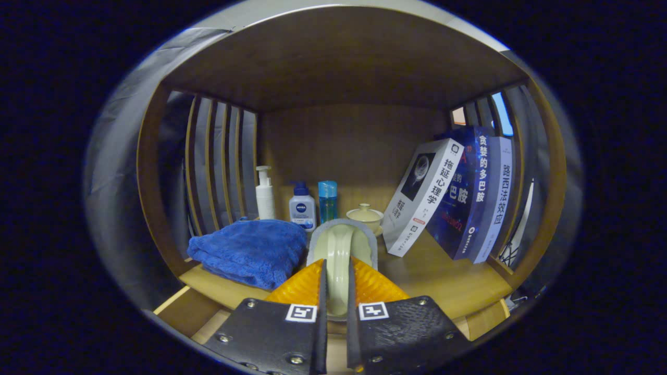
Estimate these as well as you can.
> Estimate the distance that separates the pale cup seen at (341, 250) and the countertop seen at (442, 276).
~200 mm
> How far is point (248, 126) to point (342, 210)?
~369 mm
> nearer the camera? the blue towel seen at (250, 250) or the pale cup seen at (341, 250)
The pale cup
> What's the range from the camera to the countertop seen at (442, 276)?
~202 mm
> From this vantage point, how far off is point (248, 126)?
~386 mm
> Find the depth of point (295, 154).
~428 mm
